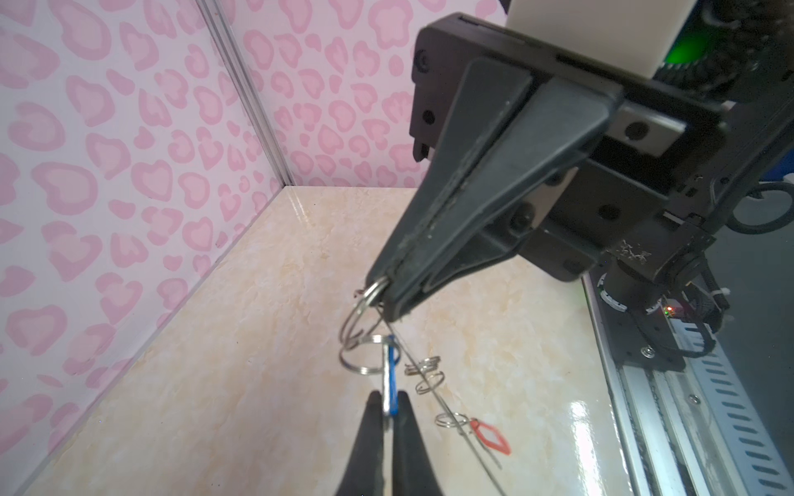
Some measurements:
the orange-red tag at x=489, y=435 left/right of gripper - Right.
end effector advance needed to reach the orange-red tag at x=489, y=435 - 13.4 cm.
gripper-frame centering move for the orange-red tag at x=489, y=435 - 12.2 cm to the right, then 23.7 cm down.
